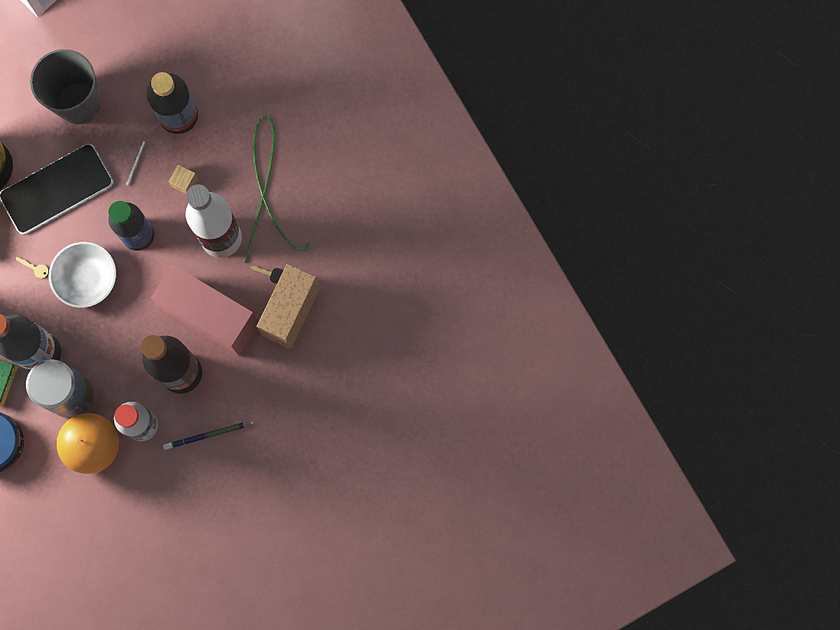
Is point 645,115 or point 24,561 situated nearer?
point 24,561

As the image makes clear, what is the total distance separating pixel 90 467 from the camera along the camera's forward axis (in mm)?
1998

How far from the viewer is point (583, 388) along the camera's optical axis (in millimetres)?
2080

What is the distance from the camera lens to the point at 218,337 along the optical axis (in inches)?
78.96

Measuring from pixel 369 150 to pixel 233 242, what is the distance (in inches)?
9.65

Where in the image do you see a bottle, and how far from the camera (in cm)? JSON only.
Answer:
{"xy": [171, 363], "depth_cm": 191.3}

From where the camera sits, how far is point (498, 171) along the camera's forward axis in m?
2.14

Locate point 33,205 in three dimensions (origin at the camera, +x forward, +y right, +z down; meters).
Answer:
(2.118, -0.559, -0.158)

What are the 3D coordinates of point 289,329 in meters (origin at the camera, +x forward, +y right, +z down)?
(2.010, -0.179, 0.020)

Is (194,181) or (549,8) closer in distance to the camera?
(194,181)

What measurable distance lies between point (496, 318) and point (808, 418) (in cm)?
95.1

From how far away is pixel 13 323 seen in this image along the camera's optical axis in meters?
1.90

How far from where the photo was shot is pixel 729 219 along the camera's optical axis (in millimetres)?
2856

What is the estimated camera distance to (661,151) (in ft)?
9.45

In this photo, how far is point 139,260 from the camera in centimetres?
211.2

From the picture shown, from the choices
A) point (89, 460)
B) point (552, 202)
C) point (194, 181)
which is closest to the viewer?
point (89, 460)

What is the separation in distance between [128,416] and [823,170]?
155.5 cm

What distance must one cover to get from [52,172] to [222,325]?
0.36 metres
